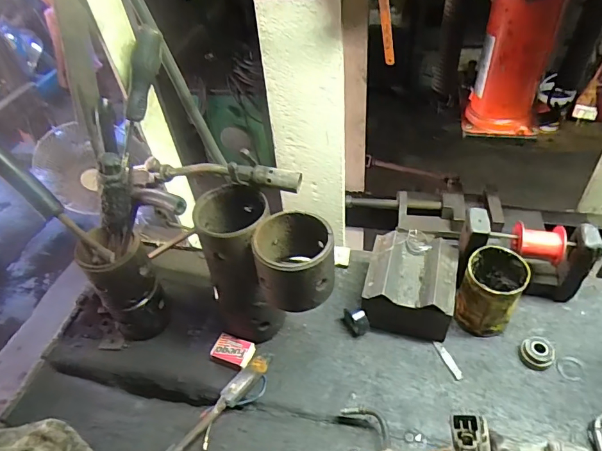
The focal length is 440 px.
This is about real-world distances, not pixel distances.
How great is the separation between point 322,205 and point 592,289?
46.3 cm

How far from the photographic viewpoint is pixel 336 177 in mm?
802

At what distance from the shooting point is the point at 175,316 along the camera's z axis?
0.715 metres

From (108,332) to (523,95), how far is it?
777mm

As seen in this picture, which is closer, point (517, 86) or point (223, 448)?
point (223, 448)

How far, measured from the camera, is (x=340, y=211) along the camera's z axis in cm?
86.5

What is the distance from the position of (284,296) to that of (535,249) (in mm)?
341

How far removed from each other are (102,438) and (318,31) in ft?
2.063

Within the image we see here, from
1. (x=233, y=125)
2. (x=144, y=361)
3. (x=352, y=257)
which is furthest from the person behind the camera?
(x=233, y=125)

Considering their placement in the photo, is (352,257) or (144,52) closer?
(144,52)

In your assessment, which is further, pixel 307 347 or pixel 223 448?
pixel 307 347

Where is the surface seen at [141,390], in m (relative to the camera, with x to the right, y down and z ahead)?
(-0.236, 0.244, 0.647)

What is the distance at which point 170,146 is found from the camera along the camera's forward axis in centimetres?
62.7

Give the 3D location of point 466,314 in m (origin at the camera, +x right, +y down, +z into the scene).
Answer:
(0.231, 0.124, 0.611)

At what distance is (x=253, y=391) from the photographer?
1.926ft

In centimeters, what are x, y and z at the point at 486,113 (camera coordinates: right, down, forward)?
(32.8, -19.8, 77.3)

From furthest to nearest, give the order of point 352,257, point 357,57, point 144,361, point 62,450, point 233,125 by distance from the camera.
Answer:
point 233,125, point 357,57, point 352,257, point 144,361, point 62,450

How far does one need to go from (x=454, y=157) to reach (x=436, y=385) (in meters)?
1.747

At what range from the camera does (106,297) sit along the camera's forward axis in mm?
585

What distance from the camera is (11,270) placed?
7.828ft

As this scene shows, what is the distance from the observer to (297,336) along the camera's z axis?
2.111ft

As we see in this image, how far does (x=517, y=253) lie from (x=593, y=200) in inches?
25.18

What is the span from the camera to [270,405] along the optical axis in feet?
1.909
